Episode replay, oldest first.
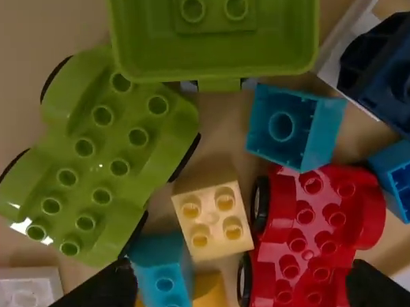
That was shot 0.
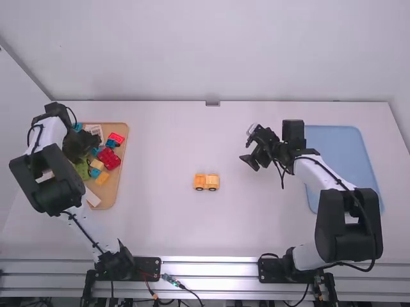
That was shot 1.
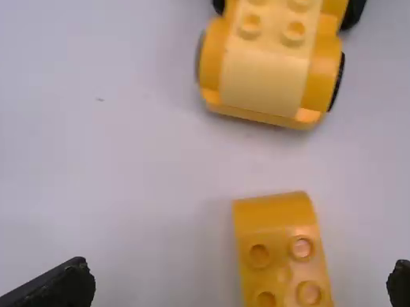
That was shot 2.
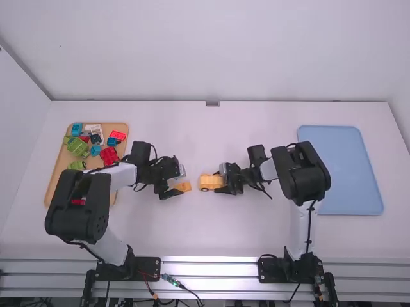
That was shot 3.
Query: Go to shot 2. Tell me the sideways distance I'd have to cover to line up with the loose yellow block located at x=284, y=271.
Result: 0.016 m right
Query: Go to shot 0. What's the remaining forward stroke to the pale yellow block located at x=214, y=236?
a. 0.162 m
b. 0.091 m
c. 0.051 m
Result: c
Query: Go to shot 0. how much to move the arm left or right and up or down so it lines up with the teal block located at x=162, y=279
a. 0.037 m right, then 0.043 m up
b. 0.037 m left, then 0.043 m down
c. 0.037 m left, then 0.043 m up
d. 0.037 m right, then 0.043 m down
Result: b
